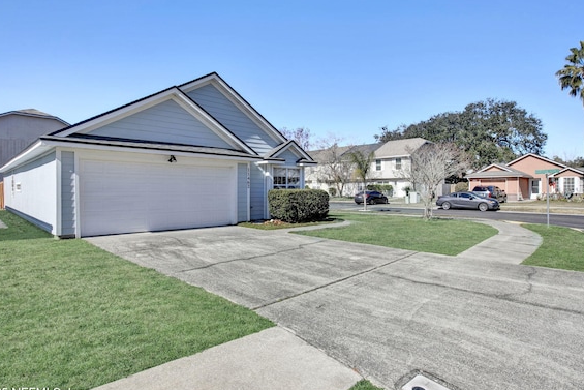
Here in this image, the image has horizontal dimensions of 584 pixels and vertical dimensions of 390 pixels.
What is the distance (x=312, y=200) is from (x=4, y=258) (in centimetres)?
1050

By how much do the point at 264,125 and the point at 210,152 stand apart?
205 inches

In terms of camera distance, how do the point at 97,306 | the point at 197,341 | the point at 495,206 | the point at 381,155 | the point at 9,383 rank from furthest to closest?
the point at 381,155, the point at 495,206, the point at 97,306, the point at 197,341, the point at 9,383

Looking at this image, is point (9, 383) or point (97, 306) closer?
point (9, 383)

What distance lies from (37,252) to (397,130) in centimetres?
6215

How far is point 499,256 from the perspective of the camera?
319 inches

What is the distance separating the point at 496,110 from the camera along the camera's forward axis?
5400 cm

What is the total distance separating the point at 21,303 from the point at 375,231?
1043cm

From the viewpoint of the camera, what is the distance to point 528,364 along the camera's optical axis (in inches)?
123

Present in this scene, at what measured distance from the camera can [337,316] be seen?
433 centimetres

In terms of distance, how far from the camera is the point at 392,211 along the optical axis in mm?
23478

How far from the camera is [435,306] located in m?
4.65

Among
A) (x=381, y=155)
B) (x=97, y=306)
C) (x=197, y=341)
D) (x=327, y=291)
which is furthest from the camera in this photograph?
(x=381, y=155)

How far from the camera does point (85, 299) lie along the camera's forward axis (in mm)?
4742

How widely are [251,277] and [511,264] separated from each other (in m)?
5.96

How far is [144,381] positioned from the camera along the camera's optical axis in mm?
2799

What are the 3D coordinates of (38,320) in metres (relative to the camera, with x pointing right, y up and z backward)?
(-3.13, -1.55, -4.02)

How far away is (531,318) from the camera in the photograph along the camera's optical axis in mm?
4249

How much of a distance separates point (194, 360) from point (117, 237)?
28.8 feet

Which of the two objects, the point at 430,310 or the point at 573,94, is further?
the point at 573,94

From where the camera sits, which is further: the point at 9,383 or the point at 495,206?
the point at 495,206

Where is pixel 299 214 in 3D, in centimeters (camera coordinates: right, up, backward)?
(34, -88, -1430)

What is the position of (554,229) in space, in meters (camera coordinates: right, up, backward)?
(11.14, -1.44, -13.12)
